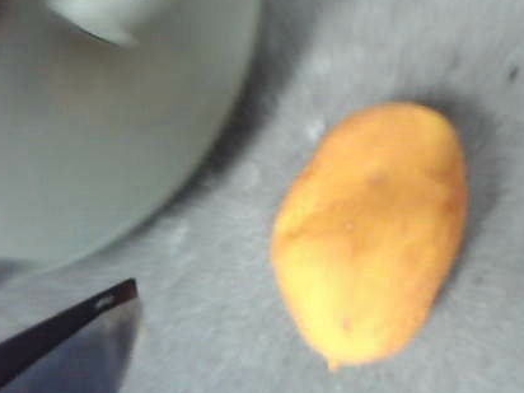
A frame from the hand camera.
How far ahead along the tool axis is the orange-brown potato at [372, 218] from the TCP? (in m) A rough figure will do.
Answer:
0.05 meters
